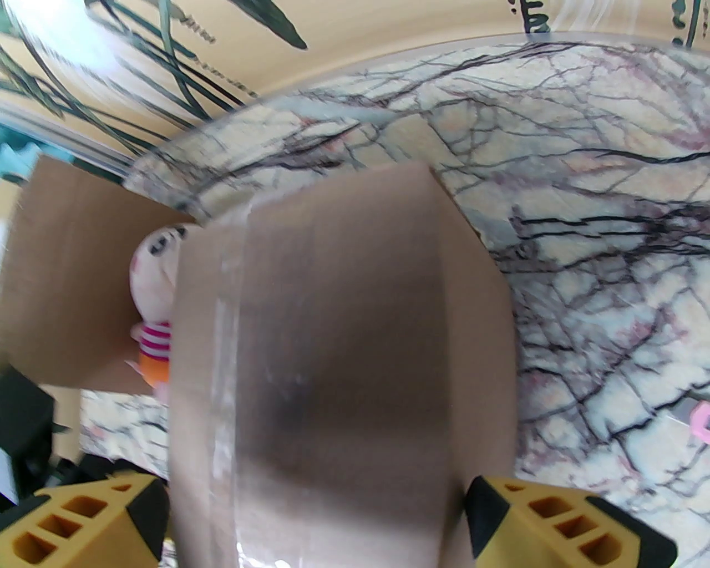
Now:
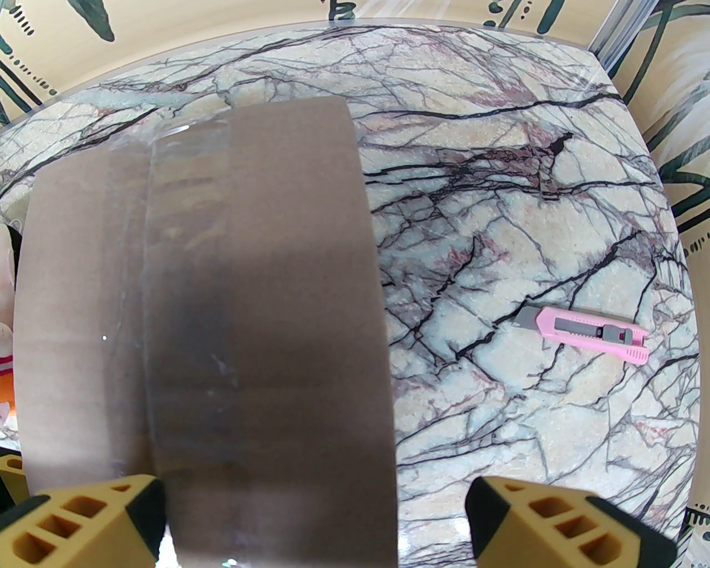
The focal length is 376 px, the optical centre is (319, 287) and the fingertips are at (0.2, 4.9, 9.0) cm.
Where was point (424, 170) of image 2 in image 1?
[622, 223]
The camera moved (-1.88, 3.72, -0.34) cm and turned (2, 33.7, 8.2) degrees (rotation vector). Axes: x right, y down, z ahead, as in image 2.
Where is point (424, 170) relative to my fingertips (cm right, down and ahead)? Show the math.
Match in image 1: (622, 223)
Lens distortion: too large to triangulate
Estimated depth: about 28.2 cm
Right of the camera: about 8.4 cm
Down from the camera: about -9.5 cm
Offset = (right, down, depth) - fingertips = (8.4, -9.5, 28.2) - (0.2, 4.9, 9.0) = (8.2, -14.4, 19.2) cm
Is that point where the fingertips would close? no
